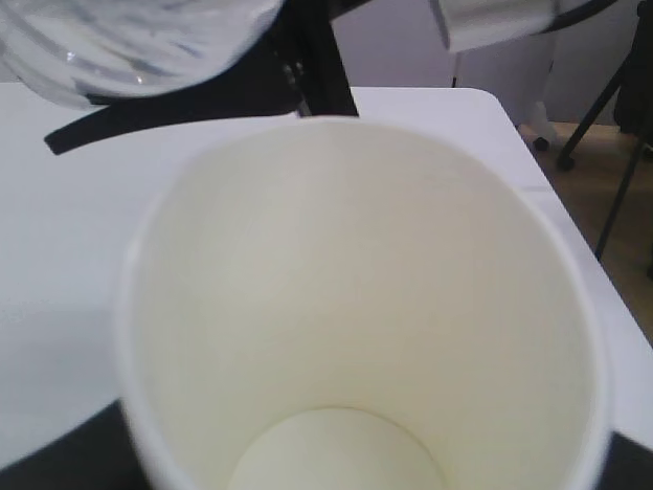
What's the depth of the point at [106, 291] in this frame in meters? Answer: 0.31
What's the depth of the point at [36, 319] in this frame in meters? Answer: 0.30
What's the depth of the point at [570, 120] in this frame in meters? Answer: 2.17
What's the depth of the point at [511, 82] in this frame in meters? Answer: 2.01
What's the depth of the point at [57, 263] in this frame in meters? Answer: 0.33
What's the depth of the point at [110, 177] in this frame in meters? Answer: 0.41
